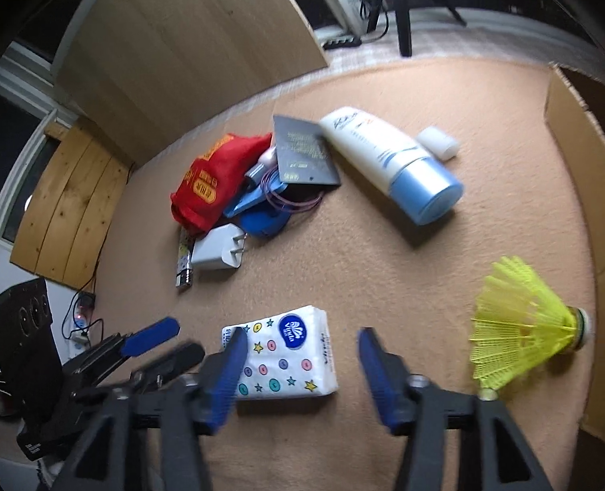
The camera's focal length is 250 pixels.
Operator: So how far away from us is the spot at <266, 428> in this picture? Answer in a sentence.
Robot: The spot at <266, 428> sits about 15.3 cm away.
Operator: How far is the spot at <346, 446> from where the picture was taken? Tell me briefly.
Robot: Somewhere near 12.2 cm.
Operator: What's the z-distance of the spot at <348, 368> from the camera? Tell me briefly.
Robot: Around 14.6 cm.
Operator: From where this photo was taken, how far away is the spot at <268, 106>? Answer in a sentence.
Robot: That's 33.9 cm.
